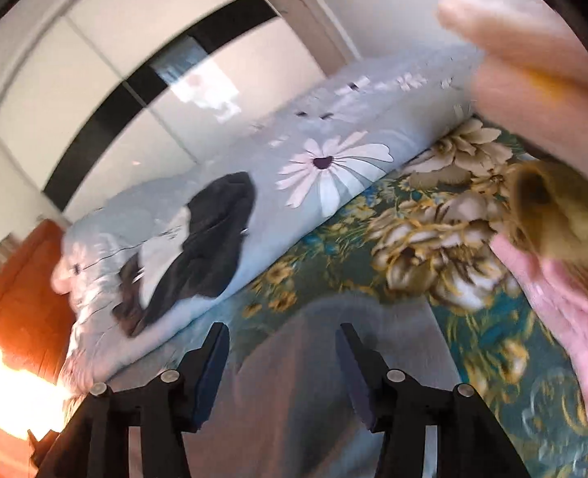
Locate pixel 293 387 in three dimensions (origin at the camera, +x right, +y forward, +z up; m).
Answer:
(0.001, 0.224, -0.151)

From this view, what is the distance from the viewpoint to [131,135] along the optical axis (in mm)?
1235

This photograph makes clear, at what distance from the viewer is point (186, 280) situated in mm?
368

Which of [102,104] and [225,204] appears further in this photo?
[102,104]

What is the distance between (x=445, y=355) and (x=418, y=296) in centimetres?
6.8

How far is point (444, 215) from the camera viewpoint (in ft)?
0.87

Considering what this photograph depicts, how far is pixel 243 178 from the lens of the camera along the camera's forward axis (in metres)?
0.53

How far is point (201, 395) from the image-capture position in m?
0.07

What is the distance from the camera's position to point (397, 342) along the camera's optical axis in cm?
20.0

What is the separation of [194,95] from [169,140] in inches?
12.91

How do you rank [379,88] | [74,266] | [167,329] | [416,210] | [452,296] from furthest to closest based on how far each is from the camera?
[74,266] → [379,88] → [167,329] → [416,210] → [452,296]

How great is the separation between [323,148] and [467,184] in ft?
0.82

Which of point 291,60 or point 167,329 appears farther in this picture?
point 291,60

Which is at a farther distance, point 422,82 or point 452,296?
point 422,82

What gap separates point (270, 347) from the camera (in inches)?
10.96

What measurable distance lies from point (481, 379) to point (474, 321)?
0.172ft

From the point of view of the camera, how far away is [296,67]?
1.33 metres

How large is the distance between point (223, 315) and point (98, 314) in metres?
0.57

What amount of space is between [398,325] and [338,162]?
0.25 m

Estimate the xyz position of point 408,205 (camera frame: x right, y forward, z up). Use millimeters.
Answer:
(153, 311, 48)

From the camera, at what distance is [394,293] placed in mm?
239

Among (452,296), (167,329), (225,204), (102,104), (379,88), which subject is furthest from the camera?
(102,104)

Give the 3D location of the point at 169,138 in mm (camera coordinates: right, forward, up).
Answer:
(-757, 1336, 645)
